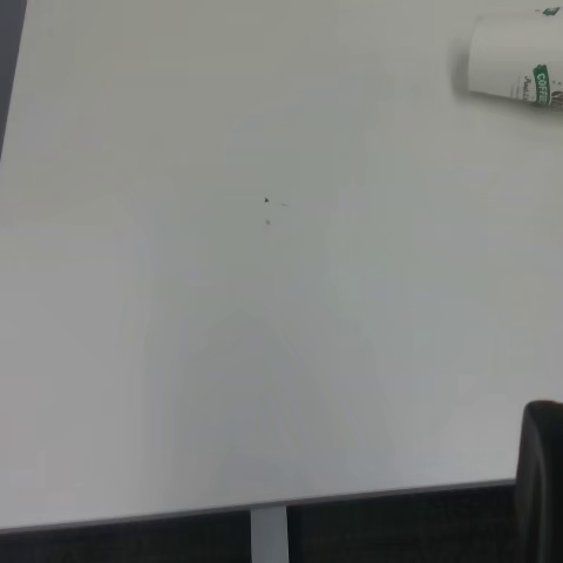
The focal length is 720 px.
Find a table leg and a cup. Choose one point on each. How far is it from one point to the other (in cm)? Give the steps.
Table leg: pixel (270, 534), depth ≈ 116.2 cm
Cup: pixel (550, 61), depth ≈ 55.0 cm
Difference across the image ≈ 63.1 cm
Depth difference = 116.2 - 55.0 = 61.2 cm
Distance = √(difference across the image² + depth difference²) = √(63.1² + 61.2²) = 87.9 cm
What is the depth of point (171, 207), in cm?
56.6
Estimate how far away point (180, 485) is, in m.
0.47
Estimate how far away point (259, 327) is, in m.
0.52
